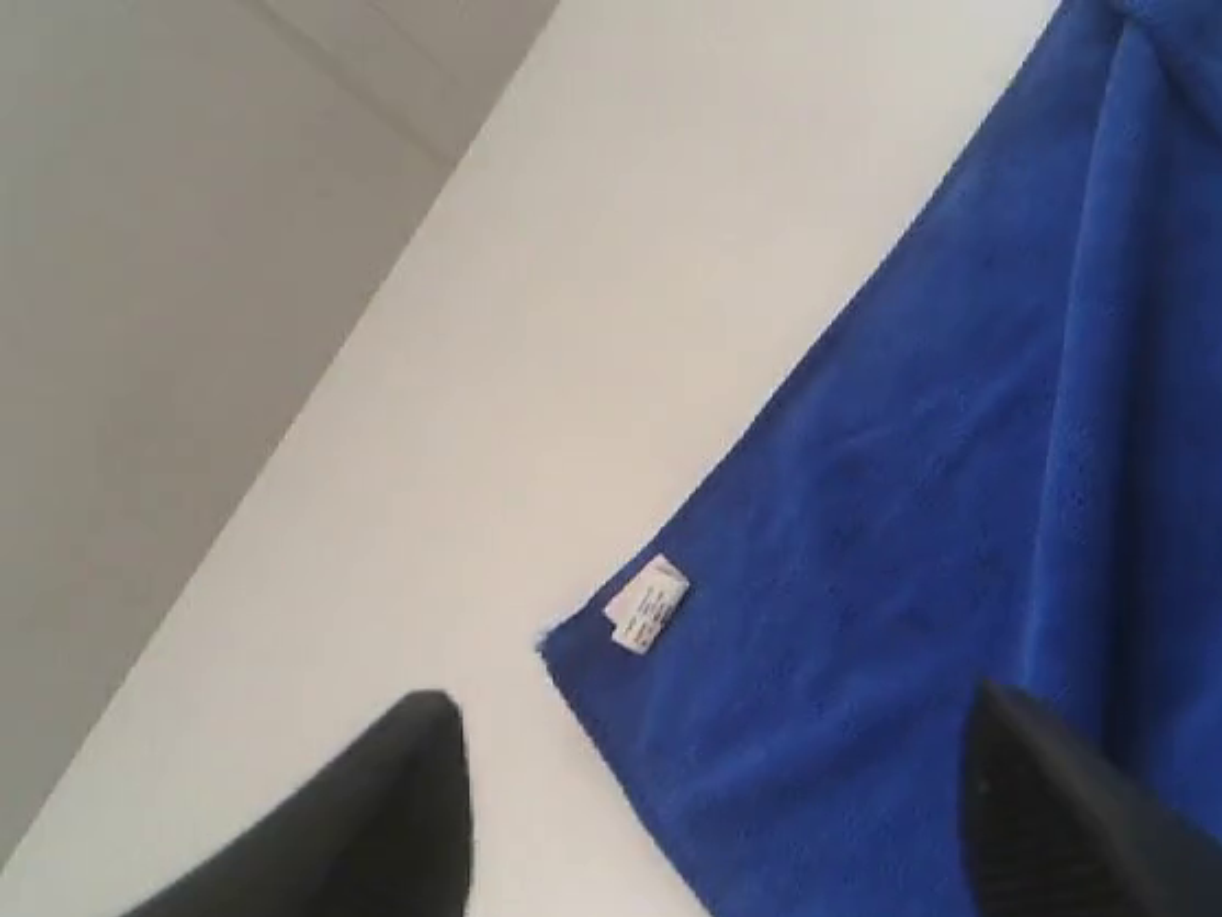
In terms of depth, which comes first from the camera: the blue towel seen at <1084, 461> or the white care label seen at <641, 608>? the blue towel
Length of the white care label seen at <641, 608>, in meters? approx. 0.034 meters
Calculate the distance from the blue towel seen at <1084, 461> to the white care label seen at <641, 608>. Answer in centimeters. approx. 15.9 centimeters
